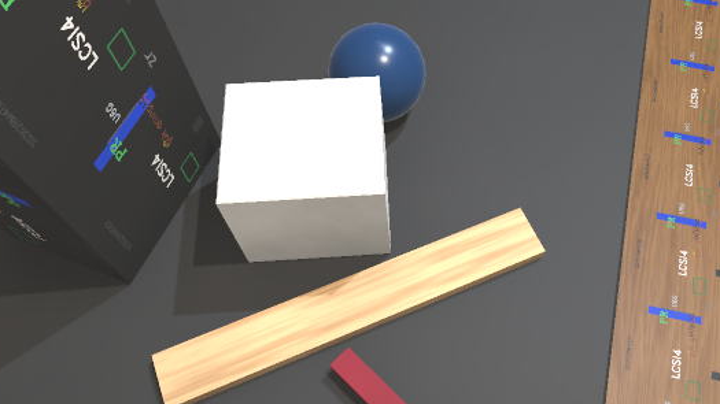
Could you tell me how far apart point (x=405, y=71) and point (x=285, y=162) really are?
9.3cm
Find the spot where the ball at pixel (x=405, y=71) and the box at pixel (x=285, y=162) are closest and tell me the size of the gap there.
0.6cm
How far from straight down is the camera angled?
29°
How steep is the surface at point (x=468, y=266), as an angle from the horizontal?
0°
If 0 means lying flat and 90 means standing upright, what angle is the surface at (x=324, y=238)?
90°
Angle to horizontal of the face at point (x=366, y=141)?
0°
